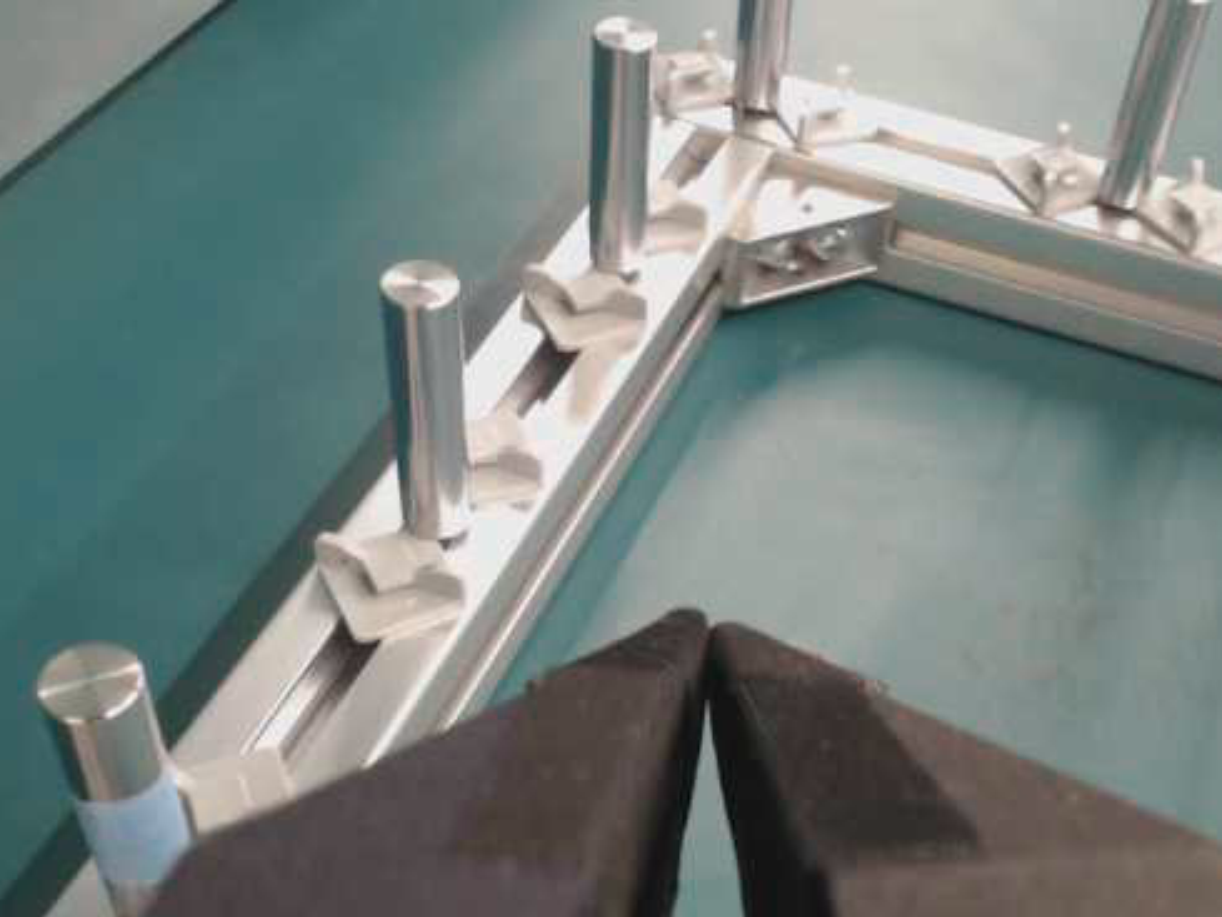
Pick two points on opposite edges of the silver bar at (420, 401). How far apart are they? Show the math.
True span ≈ 1.2 cm
Opposite edges: (390, 404), (462, 398)
Span in pixels = √((462 − 390)² + (404 − 398)²) = 72 px
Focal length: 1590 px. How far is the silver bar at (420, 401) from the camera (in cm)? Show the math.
Depth = focal length × true span / span in pixels = 1590 × 1.2 / 72 = 26.5 cm
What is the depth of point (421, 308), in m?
0.241
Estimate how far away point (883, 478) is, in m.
0.335
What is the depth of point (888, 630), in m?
0.307
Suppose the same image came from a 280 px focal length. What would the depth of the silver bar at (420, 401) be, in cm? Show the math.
Depth = focal length × true span / span in pixels = 280 × 1.2 / 72 = 4.7 cm
